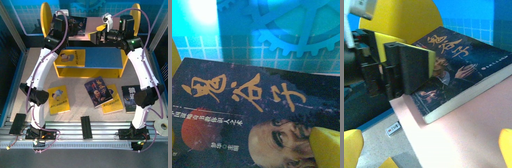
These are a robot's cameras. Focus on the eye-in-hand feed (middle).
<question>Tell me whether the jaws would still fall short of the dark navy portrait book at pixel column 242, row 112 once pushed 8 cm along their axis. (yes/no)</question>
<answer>No.</answer>
